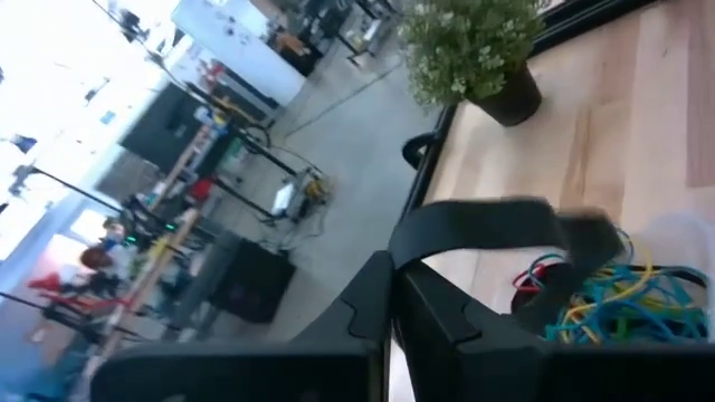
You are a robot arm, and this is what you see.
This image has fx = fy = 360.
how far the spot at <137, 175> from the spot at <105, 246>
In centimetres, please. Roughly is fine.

85

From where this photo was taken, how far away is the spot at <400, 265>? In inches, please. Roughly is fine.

4

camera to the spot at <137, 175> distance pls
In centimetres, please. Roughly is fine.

364

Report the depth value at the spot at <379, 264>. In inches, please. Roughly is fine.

4

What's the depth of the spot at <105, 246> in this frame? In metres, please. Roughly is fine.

3.10

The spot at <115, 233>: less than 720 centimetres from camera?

yes

